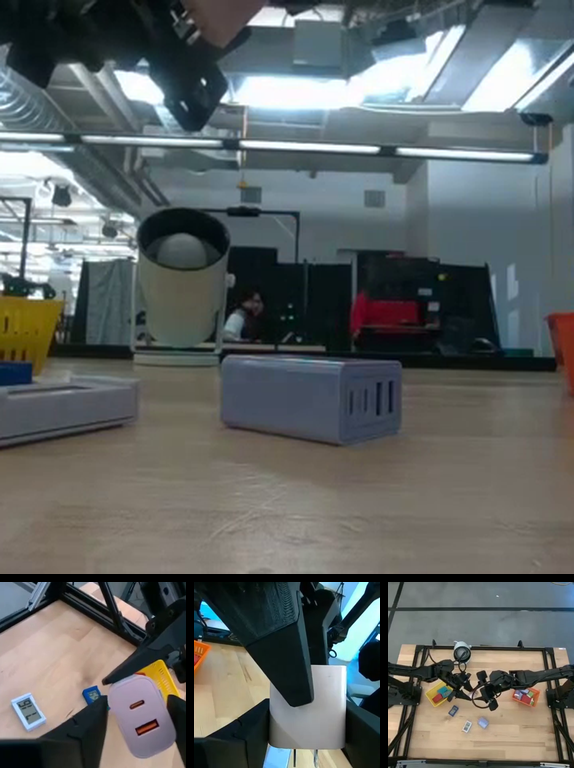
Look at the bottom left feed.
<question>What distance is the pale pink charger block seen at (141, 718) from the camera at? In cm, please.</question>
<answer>about 9.2 cm</answer>
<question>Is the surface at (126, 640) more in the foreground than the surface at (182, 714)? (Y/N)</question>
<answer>N</answer>
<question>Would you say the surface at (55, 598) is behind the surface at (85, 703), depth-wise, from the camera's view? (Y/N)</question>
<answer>Y</answer>
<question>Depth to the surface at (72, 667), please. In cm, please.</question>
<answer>about 42.6 cm</answer>
